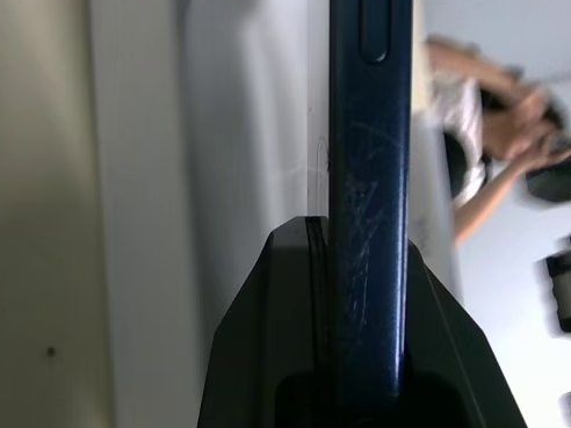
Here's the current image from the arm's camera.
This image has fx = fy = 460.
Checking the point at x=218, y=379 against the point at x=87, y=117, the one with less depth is the point at x=218, y=379.
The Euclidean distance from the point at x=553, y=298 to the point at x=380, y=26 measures 20 cm.
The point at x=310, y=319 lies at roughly 7 cm from the camera.
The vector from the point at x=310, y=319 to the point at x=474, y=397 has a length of 2 cm.
